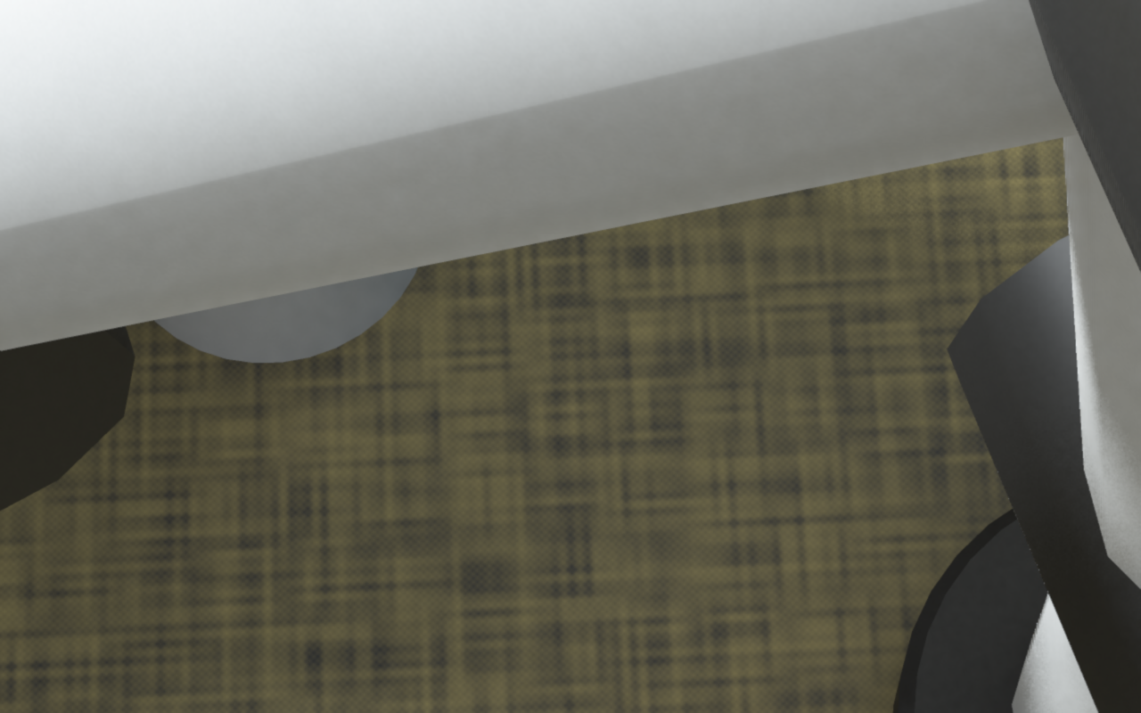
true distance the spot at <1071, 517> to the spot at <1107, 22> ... 32.1 cm
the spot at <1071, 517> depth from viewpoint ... 66.4 cm
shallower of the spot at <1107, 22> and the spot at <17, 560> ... the spot at <1107, 22>
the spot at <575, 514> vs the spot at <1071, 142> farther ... the spot at <575, 514>
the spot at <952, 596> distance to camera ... 84.8 cm
